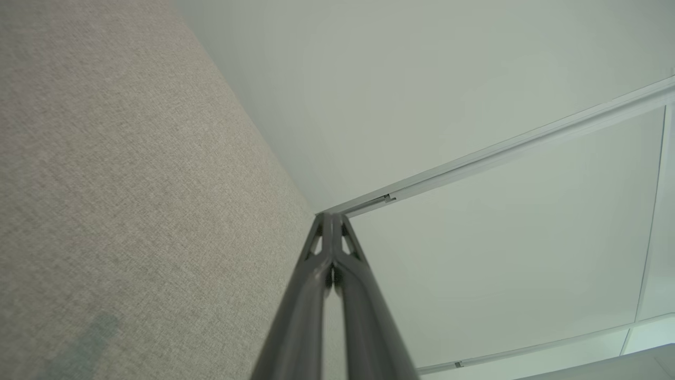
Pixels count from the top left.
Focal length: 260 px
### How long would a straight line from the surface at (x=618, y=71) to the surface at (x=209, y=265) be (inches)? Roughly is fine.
Around 37 inches.

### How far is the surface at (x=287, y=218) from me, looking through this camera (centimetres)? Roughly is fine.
Around 37 centimetres.

